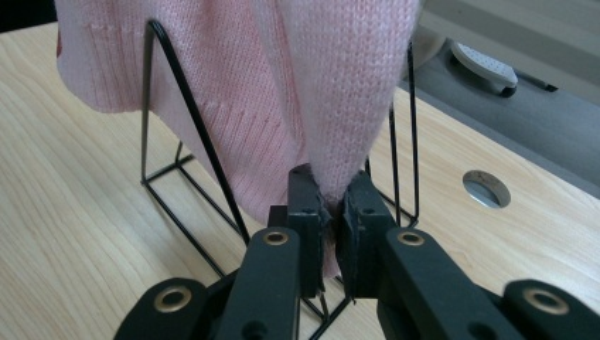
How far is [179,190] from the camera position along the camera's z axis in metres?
0.270

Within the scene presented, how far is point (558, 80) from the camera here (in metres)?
1.040

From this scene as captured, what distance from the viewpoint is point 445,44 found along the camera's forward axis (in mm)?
1848

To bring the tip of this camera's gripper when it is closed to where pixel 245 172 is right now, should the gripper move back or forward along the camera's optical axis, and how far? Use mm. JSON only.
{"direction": "forward", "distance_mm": 32}

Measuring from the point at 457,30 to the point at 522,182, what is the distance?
106.3cm

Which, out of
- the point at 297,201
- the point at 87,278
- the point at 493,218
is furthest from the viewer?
the point at 493,218

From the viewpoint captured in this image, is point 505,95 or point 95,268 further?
point 505,95

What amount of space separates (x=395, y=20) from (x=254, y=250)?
0.056 meters

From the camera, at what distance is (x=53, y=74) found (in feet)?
1.153

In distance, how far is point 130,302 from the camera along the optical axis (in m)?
0.207

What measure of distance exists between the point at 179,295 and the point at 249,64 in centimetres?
8.3

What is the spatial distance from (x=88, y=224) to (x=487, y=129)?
1.524 meters

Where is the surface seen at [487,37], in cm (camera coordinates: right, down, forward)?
(68.8, -48.3, 111.5)

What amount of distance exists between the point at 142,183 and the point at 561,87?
4.350ft

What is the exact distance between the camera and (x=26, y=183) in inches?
10.08

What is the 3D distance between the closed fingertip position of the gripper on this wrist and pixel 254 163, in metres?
0.041

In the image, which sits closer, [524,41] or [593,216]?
[593,216]

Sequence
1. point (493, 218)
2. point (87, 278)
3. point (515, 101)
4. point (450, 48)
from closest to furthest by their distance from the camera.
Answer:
point (87, 278), point (493, 218), point (515, 101), point (450, 48)

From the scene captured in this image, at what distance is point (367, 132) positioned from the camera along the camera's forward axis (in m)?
0.079

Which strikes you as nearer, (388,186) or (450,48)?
(388,186)

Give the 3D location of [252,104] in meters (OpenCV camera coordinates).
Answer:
(-0.019, -0.026, 0.123)

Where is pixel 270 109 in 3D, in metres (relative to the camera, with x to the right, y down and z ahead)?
(-0.011, -0.023, 0.118)

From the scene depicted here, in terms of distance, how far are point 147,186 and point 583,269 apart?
38.9 cm

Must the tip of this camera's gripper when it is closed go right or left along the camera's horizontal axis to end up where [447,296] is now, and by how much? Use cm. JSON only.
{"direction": "right", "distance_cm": 1.7}

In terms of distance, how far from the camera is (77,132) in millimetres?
298

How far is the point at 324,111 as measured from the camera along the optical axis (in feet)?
0.252

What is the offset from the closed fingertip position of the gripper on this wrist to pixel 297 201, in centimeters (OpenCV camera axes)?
(-0.9, 0.2, -2.9)
